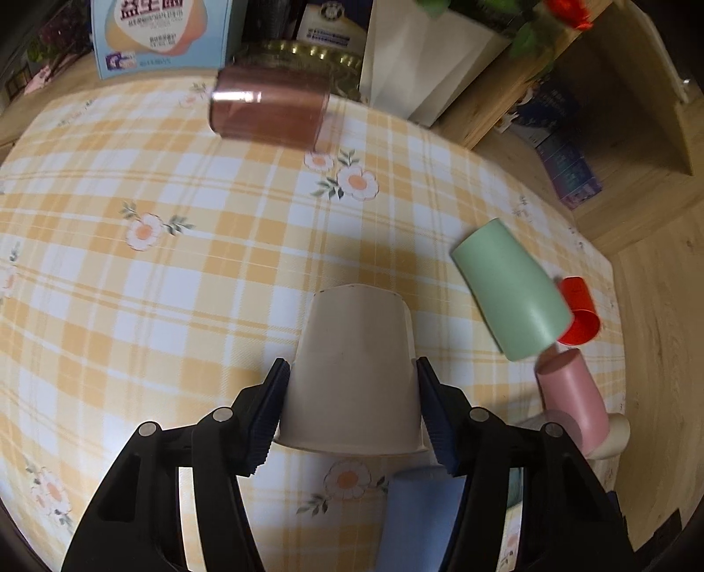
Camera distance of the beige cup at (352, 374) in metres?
0.089

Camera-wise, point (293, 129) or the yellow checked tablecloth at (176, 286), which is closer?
yellow checked tablecloth at (176, 286)

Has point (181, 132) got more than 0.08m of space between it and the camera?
yes

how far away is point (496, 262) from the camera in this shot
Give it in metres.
0.179

